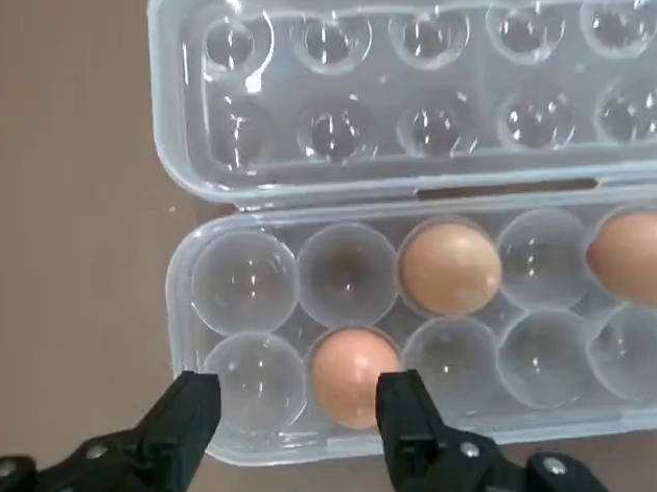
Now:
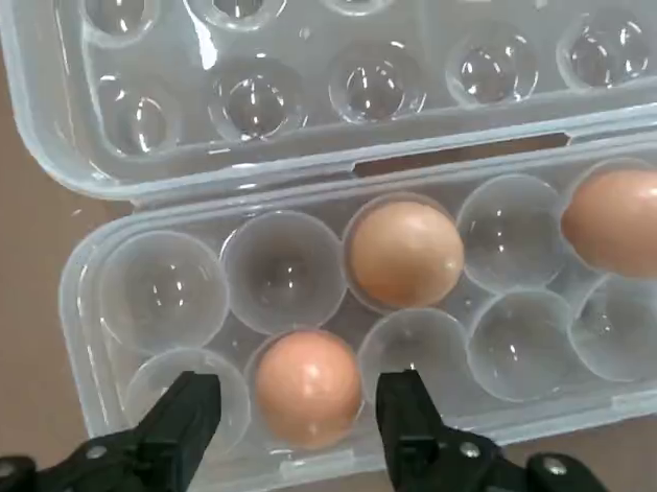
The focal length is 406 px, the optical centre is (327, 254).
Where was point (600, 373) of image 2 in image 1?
[613, 390]
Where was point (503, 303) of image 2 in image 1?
[532, 319]
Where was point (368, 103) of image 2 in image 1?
[427, 139]
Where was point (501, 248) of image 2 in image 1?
[532, 271]
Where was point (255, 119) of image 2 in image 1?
[331, 145]
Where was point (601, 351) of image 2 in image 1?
[615, 371]
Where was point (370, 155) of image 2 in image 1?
[430, 183]
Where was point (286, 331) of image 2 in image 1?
[343, 326]
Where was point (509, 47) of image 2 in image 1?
[551, 103]
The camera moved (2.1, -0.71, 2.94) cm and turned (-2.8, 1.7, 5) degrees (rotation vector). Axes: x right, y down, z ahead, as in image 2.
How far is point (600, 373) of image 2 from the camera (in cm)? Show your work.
Match in image 1: (613, 390)
Lens distortion: small
Corrected for the turn = (613, 390) rotated by (2.8, -1.7, -5) degrees = (601, 342)
Disparity in y = 342 - 373 = -31 px
Pixels from centre = 342 - 254 = 88 px
Depth = (focal length * move down - pixels from centre * move ahead) / disparity = (406 * (-0.71) - 88 * 2.94) / (-31) = (-288.26 - 258.72) / (-31) = -546.98 / (-31) = 17.6 cm
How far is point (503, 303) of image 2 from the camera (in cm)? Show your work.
Match in image 1: (532, 319)
Lens distortion: small
Corrected for the turn = (532, 319) rotated by (2.8, -1.7, -5) degrees = (520, 281)
Disparity in y = 281 - 303 = -22 px
Pixels from centre = 281 - 254 = 27 px
Depth = (focal length * move down - pixels from centre * move ahead) / disparity = (406 * (-0.71) - 27 * 2.94) / (-22) = (-288.26 - 79.38) / (-22) = -367.64 / (-22) = 16.7 cm
